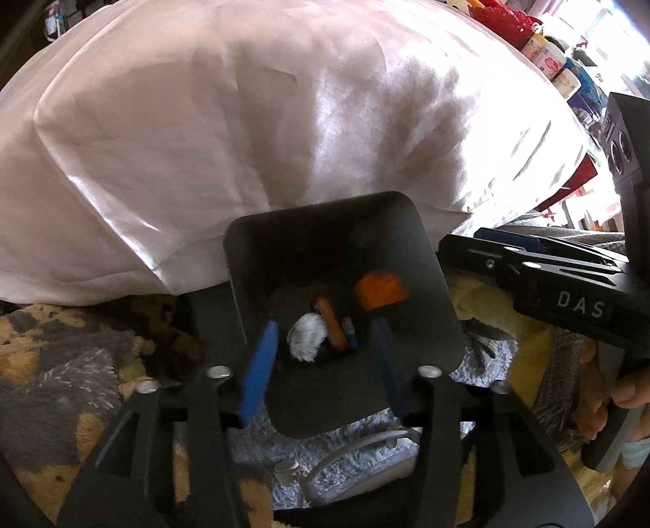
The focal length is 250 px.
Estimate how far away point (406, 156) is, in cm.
18.3
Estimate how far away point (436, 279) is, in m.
0.23
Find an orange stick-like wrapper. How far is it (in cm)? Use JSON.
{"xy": [330, 325], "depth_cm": 38.8}
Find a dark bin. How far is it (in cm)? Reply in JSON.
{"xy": [345, 227], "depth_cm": 28.1}
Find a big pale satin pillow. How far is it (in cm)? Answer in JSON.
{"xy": [243, 121], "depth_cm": 11.6}
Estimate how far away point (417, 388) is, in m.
0.07
